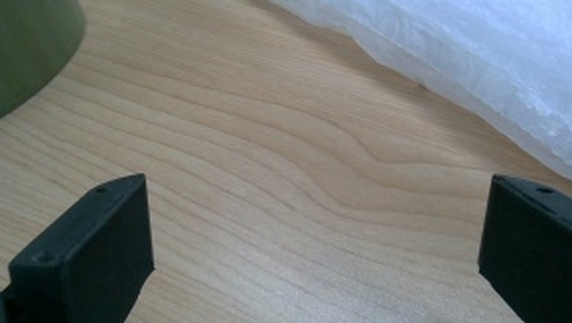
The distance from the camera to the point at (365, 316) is 13.0cm.
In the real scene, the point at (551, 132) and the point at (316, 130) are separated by 8.5cm, point to point.
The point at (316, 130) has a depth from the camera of 18.2cm.
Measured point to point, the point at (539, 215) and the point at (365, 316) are 6.6cm apart.
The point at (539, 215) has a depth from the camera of 8.0cm.
